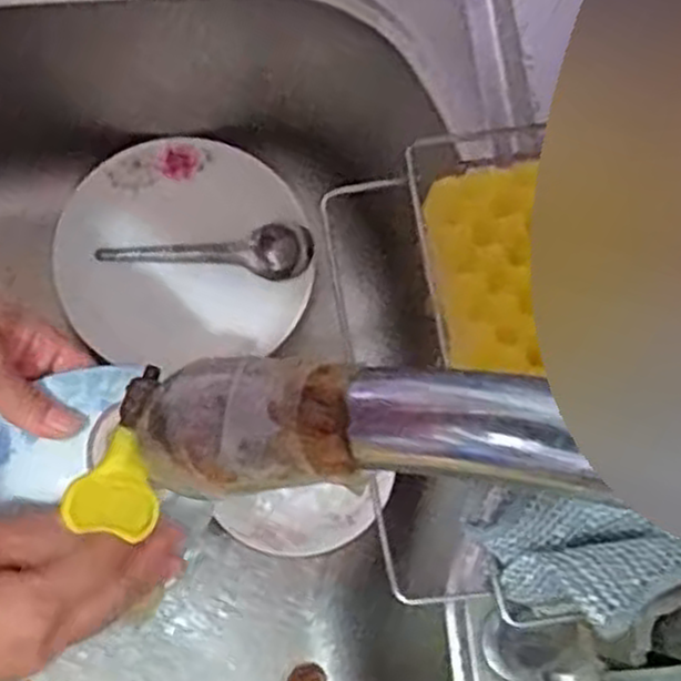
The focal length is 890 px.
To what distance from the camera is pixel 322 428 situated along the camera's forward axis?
15.1 centimetres

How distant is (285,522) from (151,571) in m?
0.169

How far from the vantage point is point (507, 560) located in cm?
28.1

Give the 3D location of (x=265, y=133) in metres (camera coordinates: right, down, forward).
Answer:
(-0.056, -0.143, 0.648)

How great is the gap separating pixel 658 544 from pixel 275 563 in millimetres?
348

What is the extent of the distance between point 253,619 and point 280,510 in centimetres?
8.2

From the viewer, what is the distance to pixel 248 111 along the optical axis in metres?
0.636

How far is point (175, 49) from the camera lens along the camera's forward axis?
594 mm

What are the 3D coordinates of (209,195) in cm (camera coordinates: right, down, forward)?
(-9.9, -10.5, 66.7)

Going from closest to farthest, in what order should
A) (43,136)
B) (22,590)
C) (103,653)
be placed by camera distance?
1. (22,590)
2. (103,653)
3. (43,136)

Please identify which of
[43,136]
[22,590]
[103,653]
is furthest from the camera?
[43,136]

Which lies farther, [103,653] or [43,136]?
[43,136]

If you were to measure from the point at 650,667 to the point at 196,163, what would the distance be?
1.594ft

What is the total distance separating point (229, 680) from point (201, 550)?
3.49 inches

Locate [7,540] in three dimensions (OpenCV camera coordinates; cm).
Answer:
(-14.1, 8.4, 35.3)

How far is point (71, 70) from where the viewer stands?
0.611 m

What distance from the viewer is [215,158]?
65.8 cm

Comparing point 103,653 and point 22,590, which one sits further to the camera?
point 103,653

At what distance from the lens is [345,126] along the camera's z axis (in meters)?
0.643

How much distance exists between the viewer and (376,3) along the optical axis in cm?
54.3

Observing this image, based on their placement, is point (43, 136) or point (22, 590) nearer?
point (22, 590)

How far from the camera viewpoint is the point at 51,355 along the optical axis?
1.348 feet
